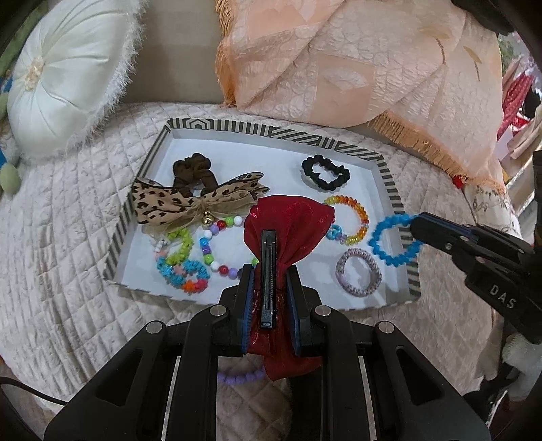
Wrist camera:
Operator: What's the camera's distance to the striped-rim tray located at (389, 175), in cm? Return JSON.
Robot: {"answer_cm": 27.2}
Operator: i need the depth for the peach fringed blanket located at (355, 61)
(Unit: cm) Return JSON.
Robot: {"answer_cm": 24.8}
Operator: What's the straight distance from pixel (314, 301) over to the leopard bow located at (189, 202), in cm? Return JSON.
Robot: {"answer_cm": 16.2}
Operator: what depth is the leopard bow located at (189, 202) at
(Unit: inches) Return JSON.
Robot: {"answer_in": 7.9}
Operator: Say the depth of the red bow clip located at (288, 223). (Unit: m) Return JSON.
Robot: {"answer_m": 0.119}
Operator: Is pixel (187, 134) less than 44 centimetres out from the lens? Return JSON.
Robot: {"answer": true}
